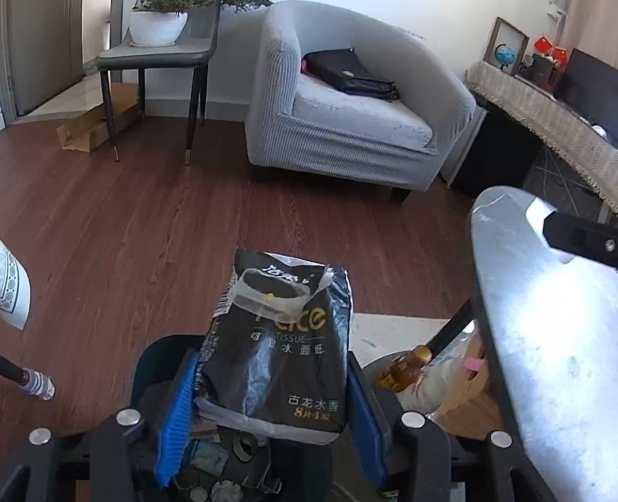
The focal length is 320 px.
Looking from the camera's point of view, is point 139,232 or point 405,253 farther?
point 405,253

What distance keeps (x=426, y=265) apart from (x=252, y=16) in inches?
47.68

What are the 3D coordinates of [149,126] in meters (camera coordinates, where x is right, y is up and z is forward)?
(-0.726, 0.601, 1.272)

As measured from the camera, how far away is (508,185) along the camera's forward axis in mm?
1479

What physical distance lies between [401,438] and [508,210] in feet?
0.921

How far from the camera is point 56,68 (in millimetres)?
1388

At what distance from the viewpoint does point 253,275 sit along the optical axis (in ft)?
0.407

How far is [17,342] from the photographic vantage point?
0.471m

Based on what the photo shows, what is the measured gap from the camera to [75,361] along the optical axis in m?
0.504

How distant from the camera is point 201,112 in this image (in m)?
1.325

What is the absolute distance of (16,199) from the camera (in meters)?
0.769

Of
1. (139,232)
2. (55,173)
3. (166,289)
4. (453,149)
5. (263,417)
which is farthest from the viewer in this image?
(453,149)

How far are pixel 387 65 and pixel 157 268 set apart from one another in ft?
3.663

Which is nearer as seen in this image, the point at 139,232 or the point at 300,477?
the point at 300,477

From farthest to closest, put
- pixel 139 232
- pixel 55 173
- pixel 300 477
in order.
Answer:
1. pixel 55 173
2. pixel 139 232
3. pixel 300 477

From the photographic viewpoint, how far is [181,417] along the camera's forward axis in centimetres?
7.7

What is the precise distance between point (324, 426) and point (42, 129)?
1.874 m

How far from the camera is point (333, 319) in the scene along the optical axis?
11.2cm

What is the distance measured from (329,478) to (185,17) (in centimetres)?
130.6

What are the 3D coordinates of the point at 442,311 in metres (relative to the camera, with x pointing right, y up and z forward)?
(0.402, -0.171, 0.882)

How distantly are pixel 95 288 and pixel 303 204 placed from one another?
69.9cm

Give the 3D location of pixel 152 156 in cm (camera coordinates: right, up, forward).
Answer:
(-59.8, 38.3, 109.4)

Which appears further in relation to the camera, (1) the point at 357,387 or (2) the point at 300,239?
(2) the point at 300,239
